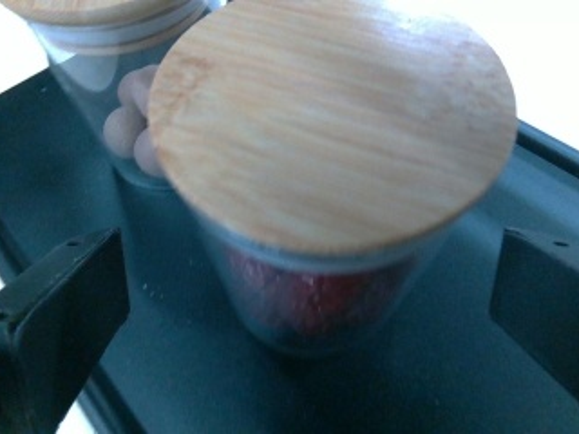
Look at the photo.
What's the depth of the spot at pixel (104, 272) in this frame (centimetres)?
8.0 cm
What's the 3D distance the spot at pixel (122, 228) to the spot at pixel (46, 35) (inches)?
3.1 in
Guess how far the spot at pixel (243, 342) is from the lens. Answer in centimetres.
13.7 cm
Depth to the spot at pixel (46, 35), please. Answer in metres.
0.105 m
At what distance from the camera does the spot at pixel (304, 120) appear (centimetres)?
7.0 cm
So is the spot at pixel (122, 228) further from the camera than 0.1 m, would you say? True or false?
true
